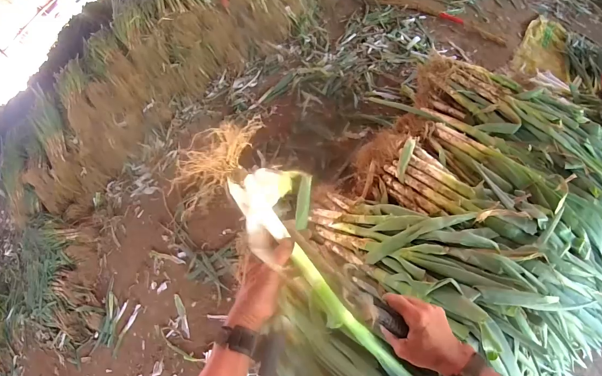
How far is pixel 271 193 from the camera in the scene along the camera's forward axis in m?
0.47

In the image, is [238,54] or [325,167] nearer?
[325,167]

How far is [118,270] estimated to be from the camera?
1.97m

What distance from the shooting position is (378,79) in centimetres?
201.9

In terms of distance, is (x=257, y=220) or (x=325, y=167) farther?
(x=325, y=167)

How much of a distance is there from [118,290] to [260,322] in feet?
6.35

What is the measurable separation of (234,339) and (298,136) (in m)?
1.64

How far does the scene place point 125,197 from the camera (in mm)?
2302

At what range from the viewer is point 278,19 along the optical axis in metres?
2.54

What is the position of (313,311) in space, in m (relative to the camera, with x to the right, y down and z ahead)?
(0.032, 0.313, 0.803)

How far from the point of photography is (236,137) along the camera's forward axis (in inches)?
16.94

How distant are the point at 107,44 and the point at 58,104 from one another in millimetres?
616

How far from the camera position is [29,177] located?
6.889ft

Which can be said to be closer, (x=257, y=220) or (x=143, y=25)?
(x=257, y=220)

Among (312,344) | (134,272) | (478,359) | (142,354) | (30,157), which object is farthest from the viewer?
(30,157)

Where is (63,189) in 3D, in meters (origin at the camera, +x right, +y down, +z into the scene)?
(-1.892, -0.073, 2.181)

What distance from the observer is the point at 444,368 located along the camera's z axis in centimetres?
38.8

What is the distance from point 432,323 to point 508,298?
0.800 feet

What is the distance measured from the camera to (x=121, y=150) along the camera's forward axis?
2.45 metres

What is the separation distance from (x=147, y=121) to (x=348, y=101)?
1573mm

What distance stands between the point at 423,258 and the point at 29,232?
297.9 centimetres

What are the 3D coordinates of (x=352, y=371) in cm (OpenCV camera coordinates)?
(12.2, 41.9, 67.8)

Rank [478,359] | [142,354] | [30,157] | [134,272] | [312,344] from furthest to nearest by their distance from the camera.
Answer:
[30,157], [134,272], [142,354], [312,344], [478,359]
